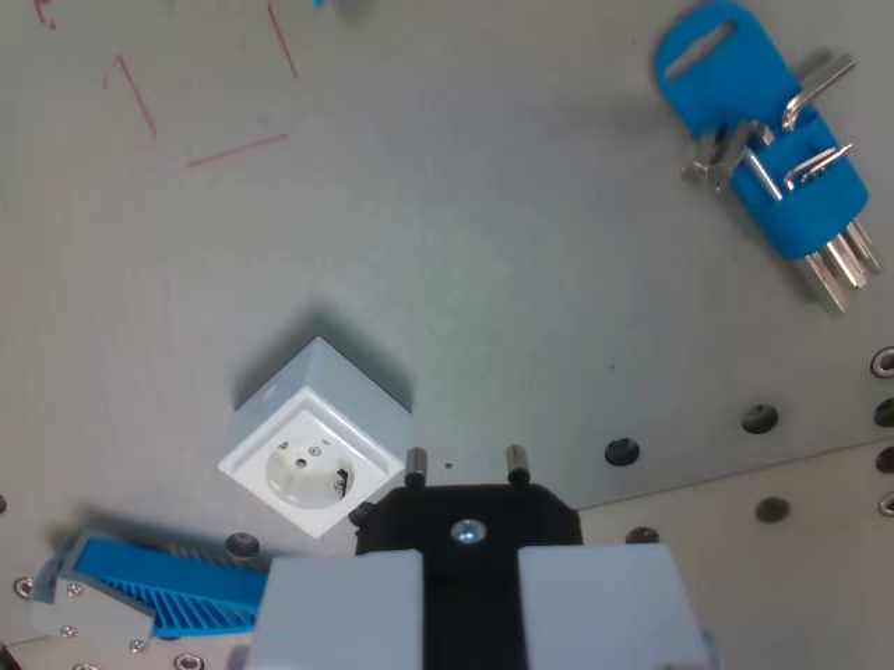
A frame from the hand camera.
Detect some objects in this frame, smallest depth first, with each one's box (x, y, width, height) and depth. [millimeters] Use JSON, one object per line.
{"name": "blue hex key set", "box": [655, 1, 226, 312], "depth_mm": 342}
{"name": "blue and gray plastic part", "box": [655, 1, 214, 259], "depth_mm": 344}
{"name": "white power socket", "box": [218, 338, 194, 199], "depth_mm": 393}

